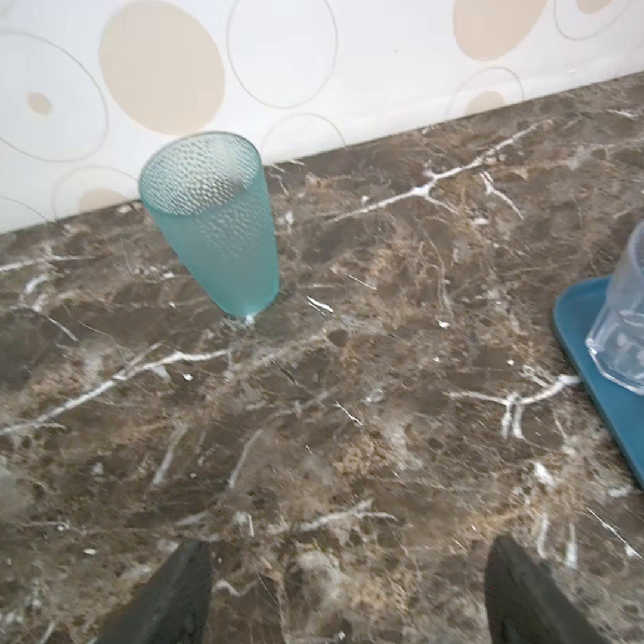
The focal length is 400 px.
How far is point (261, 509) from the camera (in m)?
0.263
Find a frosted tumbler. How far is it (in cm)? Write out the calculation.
Pixel: (177, 194)
Edges: (165, 237), (271, 214)
Apparent span = √((271 - 165)² + (237 - 214)²) = 108 px
True span ≈ 7.1 cm
Depth = focal length × true span / apparent span = 400 × 7.1 / 108 = 26.3 cm
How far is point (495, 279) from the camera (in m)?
0.344
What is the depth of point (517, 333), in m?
0.316
